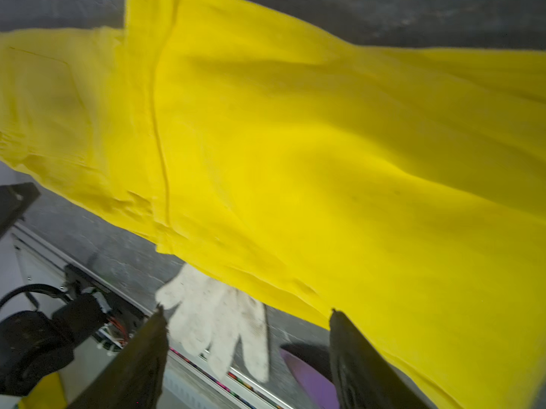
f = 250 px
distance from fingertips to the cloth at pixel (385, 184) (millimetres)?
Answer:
109mm
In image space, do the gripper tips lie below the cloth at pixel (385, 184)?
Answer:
yep
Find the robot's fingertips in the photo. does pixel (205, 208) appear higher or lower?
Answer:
higher
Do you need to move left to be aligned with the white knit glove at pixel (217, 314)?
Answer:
yep
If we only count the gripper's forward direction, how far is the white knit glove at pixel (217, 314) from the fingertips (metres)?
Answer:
0.13m
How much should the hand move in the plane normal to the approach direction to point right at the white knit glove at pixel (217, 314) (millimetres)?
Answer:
30mm left / 153mm down
